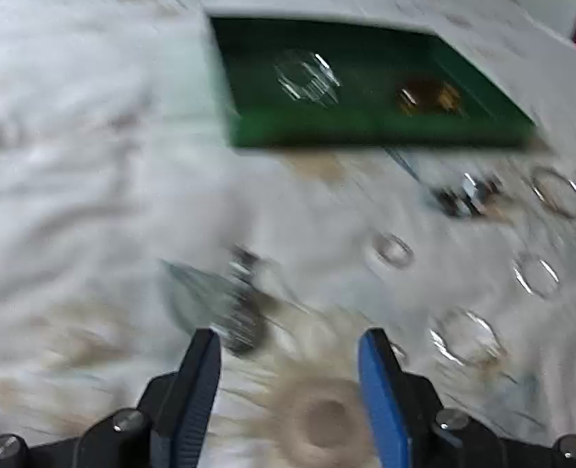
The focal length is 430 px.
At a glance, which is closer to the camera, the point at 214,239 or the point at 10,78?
the point at 214,239

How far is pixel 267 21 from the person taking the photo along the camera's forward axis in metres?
0.443

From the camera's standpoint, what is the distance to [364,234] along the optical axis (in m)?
0.266

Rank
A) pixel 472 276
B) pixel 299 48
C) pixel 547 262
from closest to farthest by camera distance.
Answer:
pixel 472 276, pixel 547 262, pixel 299 48

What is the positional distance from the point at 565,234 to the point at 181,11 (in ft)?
1.720

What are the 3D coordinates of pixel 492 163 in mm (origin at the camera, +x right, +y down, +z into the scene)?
(185, -64, 352)

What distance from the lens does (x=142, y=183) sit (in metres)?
0.271

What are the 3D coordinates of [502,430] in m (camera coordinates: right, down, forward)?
(0.111, 0.103, 0.185)

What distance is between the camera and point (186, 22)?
478mm

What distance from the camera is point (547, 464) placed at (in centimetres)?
6.2

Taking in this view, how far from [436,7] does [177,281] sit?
0.775 m

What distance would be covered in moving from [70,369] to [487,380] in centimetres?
21.7

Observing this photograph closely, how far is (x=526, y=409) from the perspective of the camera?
0.196m

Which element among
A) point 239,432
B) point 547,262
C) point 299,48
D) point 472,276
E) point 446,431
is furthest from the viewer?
point 299,48

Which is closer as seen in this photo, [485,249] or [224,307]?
[224,307]

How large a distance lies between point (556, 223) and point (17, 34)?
64.5 cm

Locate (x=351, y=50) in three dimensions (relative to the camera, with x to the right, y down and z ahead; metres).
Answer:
(0.074, -0.215, 0.467)

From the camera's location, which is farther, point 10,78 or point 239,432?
point 10,78

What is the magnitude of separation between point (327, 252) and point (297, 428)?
4.24 inches

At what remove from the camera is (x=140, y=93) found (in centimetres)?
34.5

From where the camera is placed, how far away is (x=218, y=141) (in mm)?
311

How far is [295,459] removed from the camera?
0.553 feet

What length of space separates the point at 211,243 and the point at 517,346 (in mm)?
193
